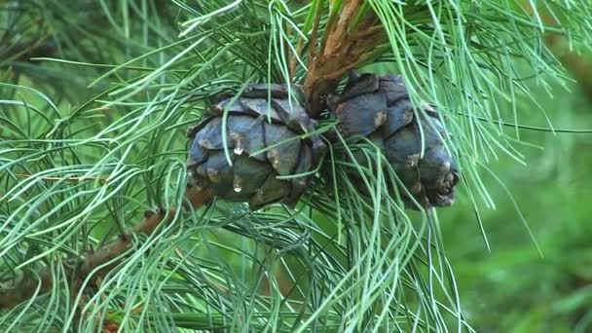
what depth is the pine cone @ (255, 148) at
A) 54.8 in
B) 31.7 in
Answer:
B)
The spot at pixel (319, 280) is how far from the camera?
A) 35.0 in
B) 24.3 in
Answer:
A)
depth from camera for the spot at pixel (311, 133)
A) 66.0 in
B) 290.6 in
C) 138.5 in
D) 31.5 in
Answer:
D)
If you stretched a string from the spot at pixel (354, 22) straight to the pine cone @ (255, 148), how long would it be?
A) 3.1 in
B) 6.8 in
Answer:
A)
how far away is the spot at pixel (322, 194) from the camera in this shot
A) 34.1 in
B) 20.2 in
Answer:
A)
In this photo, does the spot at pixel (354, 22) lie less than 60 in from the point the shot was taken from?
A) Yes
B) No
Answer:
A)
